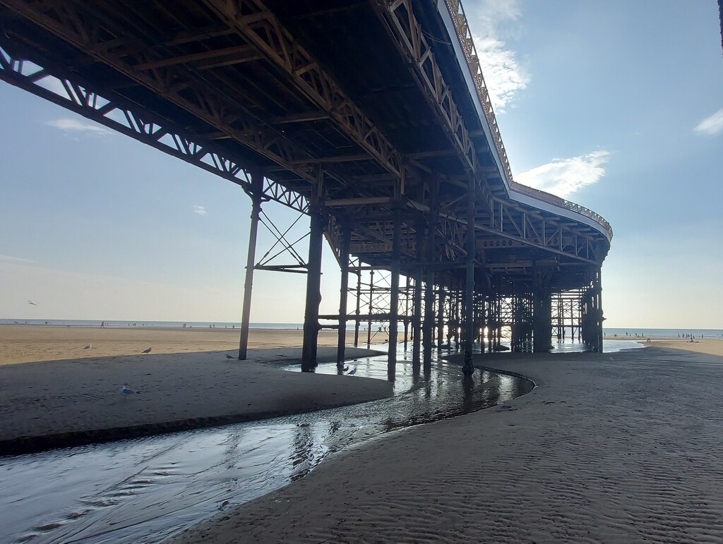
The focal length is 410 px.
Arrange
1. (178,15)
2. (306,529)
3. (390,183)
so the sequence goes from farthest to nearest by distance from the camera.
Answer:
1. (390,183)
2. (178,15)
3. (306,529)

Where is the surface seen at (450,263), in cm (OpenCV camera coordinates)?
(367, -35, 1720)

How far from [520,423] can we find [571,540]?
428cm

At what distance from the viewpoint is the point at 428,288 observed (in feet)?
64.4

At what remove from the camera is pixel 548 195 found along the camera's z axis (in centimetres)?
2380

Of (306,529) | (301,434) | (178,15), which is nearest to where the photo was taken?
(306,529)

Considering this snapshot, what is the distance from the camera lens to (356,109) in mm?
12672

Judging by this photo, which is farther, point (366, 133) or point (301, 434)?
point (366, 133)

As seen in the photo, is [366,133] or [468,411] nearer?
[468,411]

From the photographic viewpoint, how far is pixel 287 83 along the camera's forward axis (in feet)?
36.7

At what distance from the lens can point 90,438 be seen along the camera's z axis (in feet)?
22.6

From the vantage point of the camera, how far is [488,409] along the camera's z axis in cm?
886

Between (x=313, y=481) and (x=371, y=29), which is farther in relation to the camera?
(x=371, y=29)

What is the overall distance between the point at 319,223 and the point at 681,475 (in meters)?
14.1

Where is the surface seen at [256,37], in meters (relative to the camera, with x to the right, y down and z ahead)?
(-2.09, -4.69, 8.28)

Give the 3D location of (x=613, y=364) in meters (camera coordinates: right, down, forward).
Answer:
(11.72, 4.31, 19.33)

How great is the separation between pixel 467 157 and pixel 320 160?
577 centimetres

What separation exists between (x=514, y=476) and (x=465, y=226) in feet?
81.0

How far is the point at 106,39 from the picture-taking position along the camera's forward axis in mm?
10164

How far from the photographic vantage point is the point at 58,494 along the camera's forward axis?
485 centimetres

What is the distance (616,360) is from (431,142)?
51.2 ft

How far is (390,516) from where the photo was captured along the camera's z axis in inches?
144

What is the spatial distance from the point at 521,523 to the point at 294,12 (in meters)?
9.96
